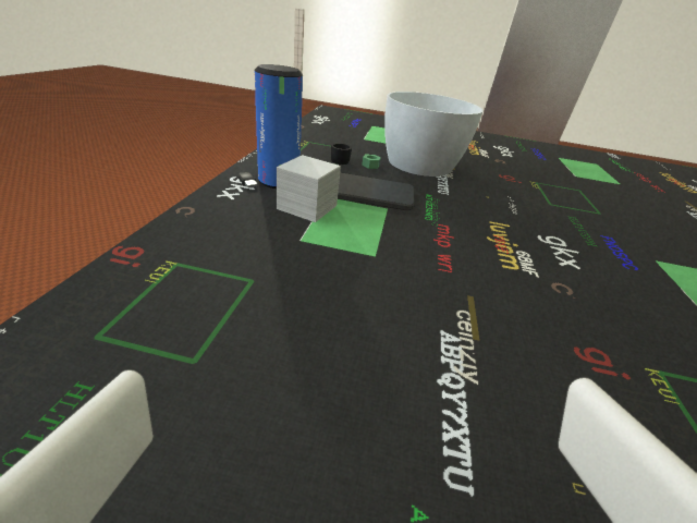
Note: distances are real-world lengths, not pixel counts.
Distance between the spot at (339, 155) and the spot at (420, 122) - 12.8 cm
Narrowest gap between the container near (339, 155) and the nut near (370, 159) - 1.9 cm
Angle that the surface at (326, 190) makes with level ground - 90 deg
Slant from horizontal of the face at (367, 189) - 0 deg
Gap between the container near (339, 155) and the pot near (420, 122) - 5.8 cm
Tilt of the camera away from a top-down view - 55 deg
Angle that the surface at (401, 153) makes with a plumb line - 17 deg
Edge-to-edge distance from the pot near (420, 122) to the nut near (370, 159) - 1.8 cm
